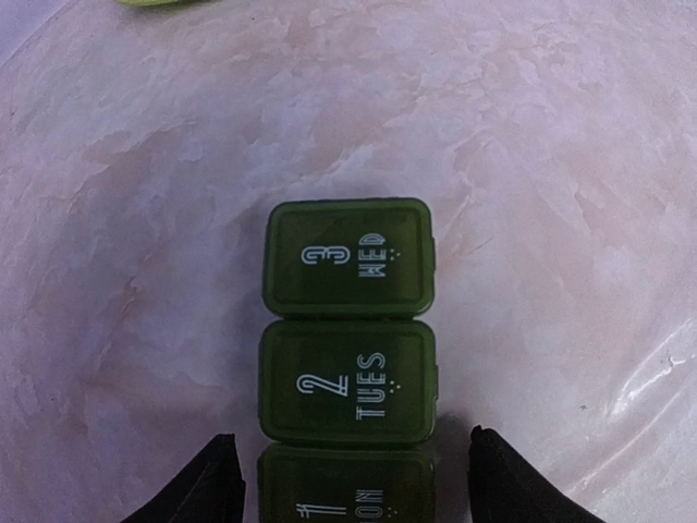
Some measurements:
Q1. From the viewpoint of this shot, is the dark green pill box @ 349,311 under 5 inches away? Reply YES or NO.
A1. YES

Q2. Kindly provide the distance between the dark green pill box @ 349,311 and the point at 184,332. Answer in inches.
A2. 2.4 inches

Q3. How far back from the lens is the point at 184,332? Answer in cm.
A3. 11.5 centimetres

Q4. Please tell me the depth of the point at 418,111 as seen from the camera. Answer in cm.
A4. 12.6 centimetres

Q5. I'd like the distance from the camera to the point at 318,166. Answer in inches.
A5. 4.9 inches

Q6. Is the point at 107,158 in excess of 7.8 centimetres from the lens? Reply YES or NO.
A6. YES

